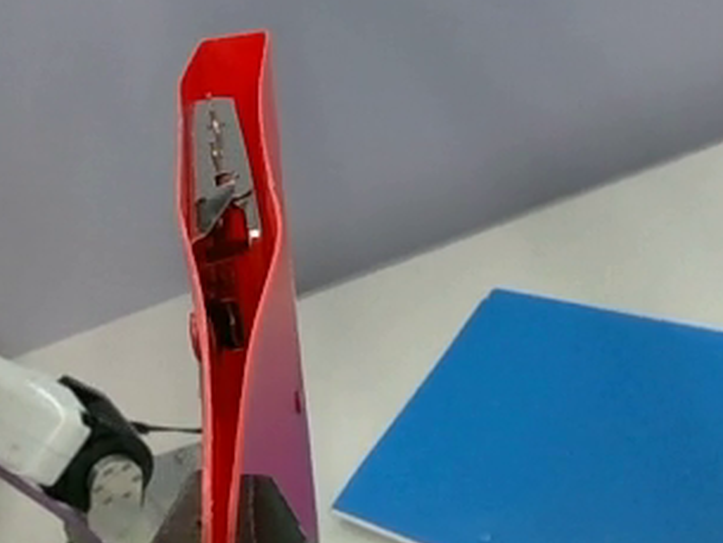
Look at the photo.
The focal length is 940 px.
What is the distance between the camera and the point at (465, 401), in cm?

About 70.6 centimetres

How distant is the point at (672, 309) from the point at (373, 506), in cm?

About 26.5 centimetres

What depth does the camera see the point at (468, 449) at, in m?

About 0.671 metres

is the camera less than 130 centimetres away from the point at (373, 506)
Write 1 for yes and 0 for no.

1

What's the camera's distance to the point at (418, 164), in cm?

About 85.0 centimetres

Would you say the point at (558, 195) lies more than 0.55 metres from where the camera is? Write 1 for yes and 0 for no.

1

